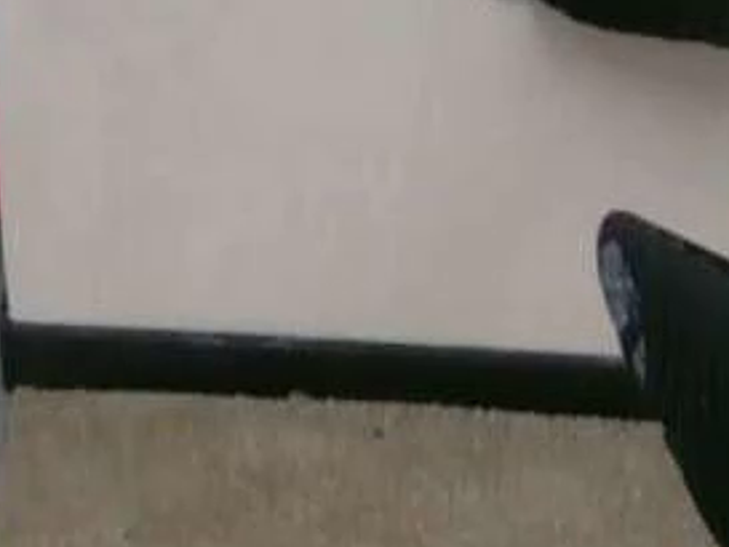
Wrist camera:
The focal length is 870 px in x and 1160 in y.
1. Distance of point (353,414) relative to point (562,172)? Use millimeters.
240 mm
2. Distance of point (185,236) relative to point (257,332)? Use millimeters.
102 mm
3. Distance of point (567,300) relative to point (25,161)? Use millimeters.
476 mm
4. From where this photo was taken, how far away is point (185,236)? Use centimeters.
71.8 cm
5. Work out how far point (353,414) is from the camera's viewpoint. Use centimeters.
80.6 cm
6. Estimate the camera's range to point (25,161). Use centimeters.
66.3 cm
